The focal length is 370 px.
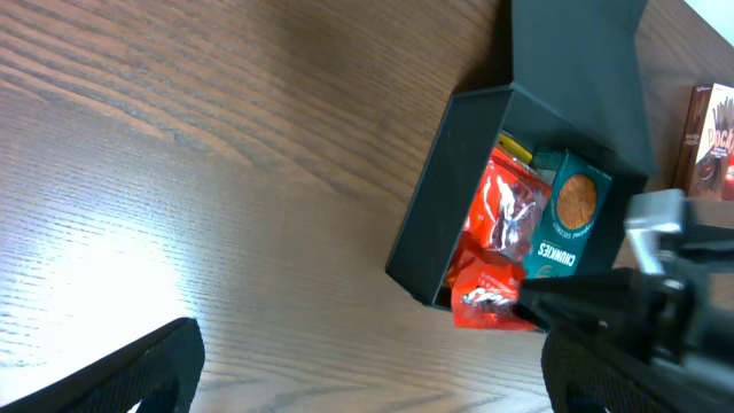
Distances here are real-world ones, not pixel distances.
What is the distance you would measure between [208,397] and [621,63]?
0.497m

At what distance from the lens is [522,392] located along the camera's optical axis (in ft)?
1.541

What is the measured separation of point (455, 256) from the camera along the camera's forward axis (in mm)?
311

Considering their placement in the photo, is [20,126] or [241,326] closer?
[20,126]

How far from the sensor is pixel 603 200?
0.390m

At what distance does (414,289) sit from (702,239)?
0.190 m

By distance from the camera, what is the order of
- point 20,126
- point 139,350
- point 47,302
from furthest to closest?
1. point 47,302
2. point 20,126
3. point 139,350

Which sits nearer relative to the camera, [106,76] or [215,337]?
[106,76]

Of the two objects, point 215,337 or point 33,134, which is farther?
point 215,337

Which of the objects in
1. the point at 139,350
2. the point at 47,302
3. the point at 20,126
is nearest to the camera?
the point at 139,350

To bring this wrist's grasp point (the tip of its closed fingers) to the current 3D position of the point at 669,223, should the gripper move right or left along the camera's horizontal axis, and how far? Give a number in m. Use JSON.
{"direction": "right", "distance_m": 0.164}

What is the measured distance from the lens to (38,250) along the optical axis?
10.16 inches

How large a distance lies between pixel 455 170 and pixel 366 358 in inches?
8.15

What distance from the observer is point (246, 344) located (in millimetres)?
325

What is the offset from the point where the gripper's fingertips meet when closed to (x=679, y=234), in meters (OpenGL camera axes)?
(0.169, 0.019, -0.105)

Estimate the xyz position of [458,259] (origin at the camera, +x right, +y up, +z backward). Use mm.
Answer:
(73, -43, -308)

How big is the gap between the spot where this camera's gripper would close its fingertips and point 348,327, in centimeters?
27.8

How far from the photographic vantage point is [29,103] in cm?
24.2

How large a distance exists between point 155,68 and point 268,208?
0.428 ft

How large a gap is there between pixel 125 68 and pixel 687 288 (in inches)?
15.71

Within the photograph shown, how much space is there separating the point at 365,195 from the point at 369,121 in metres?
0.067

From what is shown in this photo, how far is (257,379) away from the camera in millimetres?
335

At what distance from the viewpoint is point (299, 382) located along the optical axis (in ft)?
1.152

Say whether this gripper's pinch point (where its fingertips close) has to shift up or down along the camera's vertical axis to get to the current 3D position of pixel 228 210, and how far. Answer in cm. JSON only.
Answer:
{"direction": "up", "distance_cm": 3.1}

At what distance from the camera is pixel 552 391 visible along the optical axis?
0.090 metres

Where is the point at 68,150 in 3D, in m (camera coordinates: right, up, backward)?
(-0.208, 0.039, -0.254)

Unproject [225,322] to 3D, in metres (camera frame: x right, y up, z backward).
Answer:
(-0.123, -0.098, -0.315)
